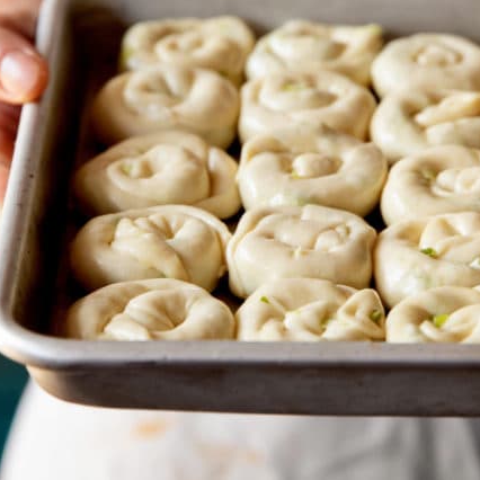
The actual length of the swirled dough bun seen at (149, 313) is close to 6 centimeters.
